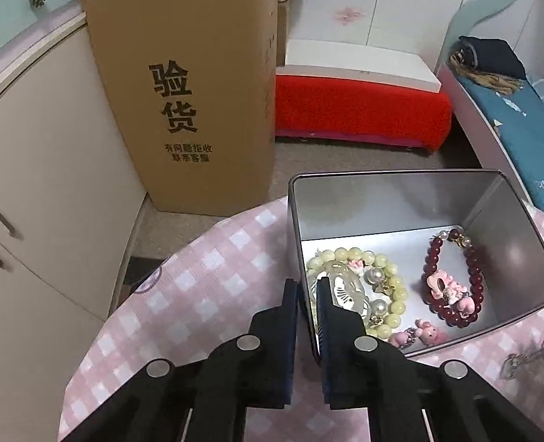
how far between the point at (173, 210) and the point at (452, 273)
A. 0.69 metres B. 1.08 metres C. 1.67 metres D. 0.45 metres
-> B.
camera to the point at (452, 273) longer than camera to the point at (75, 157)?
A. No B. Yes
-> A.
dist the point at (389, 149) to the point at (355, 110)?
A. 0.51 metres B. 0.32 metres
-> B.
